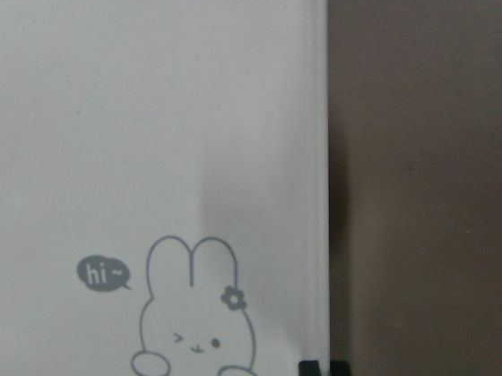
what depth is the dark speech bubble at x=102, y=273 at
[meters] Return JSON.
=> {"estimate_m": 0.184}
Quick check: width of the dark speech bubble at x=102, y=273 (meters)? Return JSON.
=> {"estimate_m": 0.015}
